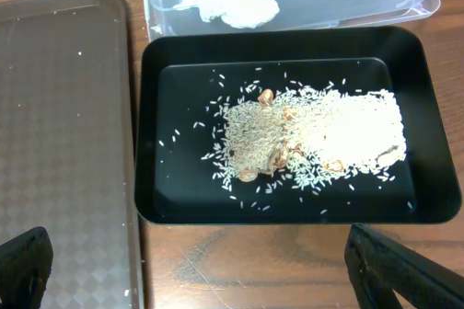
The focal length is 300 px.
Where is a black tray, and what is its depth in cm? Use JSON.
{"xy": [370, 56], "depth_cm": 32.1}
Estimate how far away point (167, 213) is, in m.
0.292
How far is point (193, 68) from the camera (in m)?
0.335
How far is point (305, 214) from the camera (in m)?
0.281
